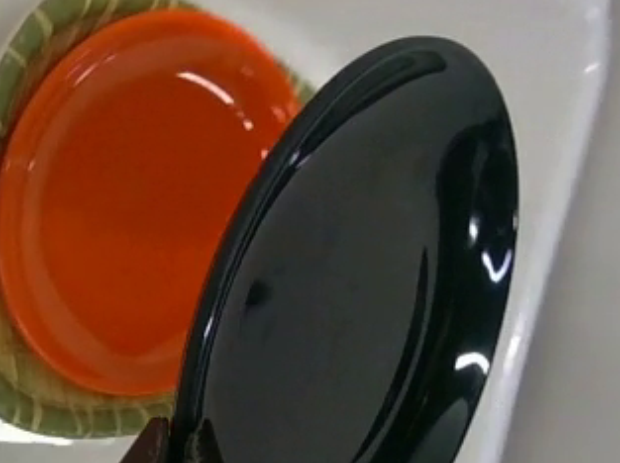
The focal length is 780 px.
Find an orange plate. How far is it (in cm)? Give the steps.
Pixel: (145, 133)
Edge pixels: (47, 361), (201, 12)
Span in the image = sqrt((201 - 47)^2 + (361 - 12)^2) = 381 px
Actual span ≈ 13.9 cm
Distance = focal length * actual span / span in the image = 780 * 13.9 / 381 = 28.5 cm
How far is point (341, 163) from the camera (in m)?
0.166
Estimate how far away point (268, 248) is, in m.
0.158
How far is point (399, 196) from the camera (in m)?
0.188
